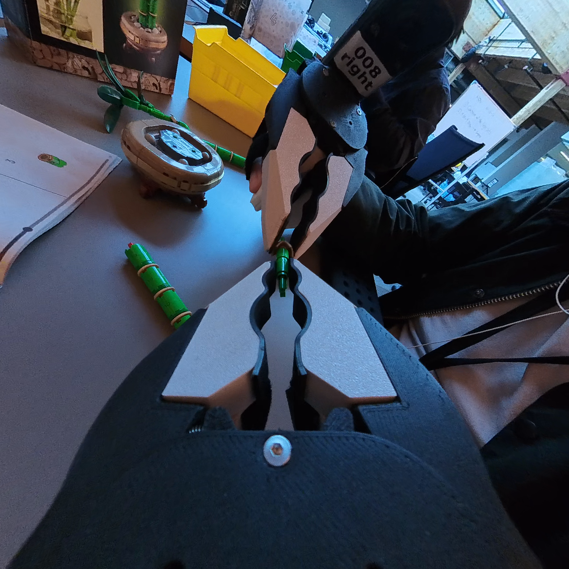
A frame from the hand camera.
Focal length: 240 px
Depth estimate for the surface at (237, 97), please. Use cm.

approx. 46 cm

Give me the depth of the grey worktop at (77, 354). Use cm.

approx. 16 cm

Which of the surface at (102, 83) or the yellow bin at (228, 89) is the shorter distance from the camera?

the surface at (102, 83)

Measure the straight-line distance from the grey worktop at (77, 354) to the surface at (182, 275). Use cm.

approx. 10 cm

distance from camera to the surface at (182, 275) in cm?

approx. 23 cm

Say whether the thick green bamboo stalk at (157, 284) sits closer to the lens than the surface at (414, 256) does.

yes

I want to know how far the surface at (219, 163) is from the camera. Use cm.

approx. 28 cm

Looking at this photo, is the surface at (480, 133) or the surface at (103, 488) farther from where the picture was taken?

the surface at (480, 133)

